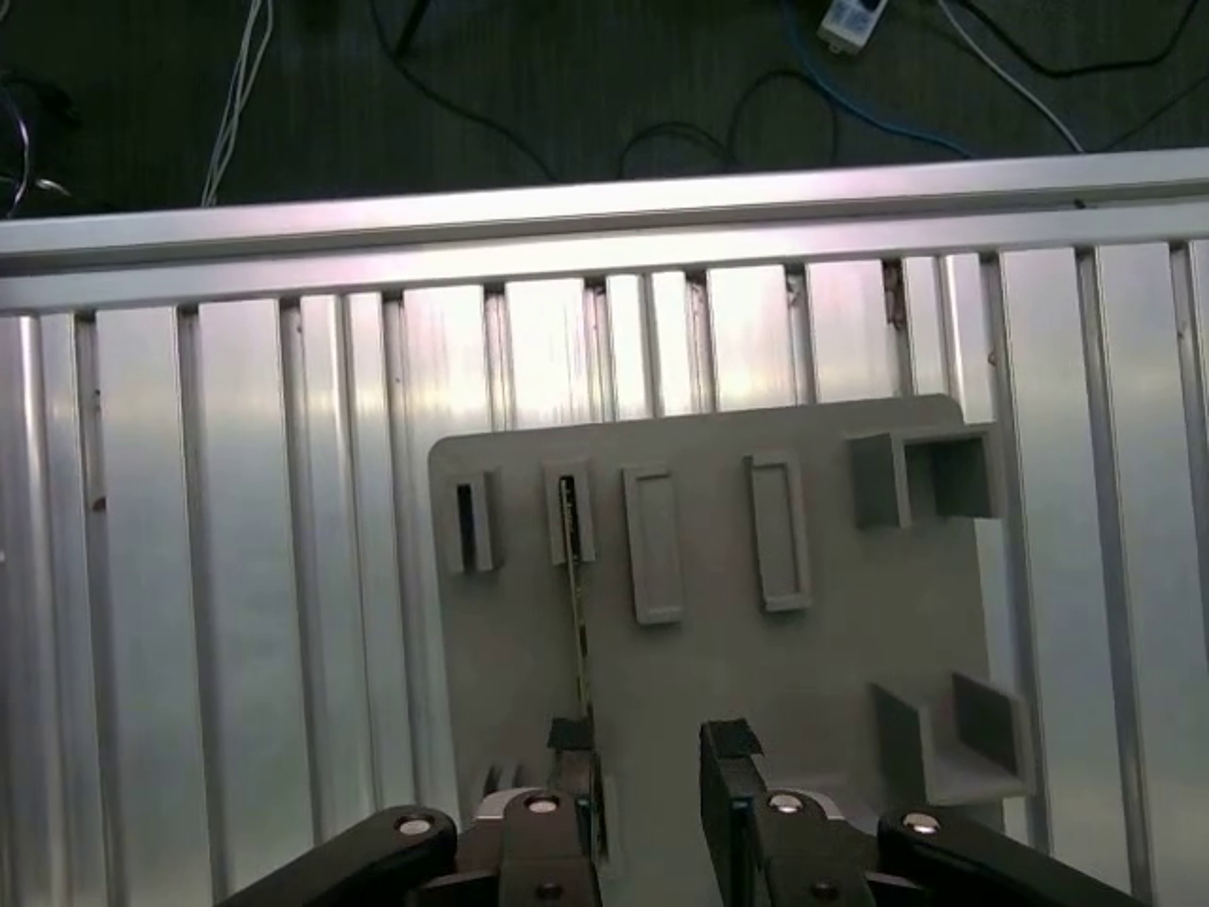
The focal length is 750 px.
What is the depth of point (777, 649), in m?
0.283
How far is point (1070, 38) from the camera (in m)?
1.169
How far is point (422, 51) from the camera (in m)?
1.139
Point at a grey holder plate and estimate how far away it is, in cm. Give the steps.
Pixel: (745, 599)
Opposite edges: (450, 682), (983, 633)
Span in pixels = √((983 - 450)² + (682 - 633)²) = 535 px
Actual span ≈ 20.5 cm
Distance from the camera = focal length · actual span / span in pixels = 750 · 20.5 / 535 = 28.7 cm
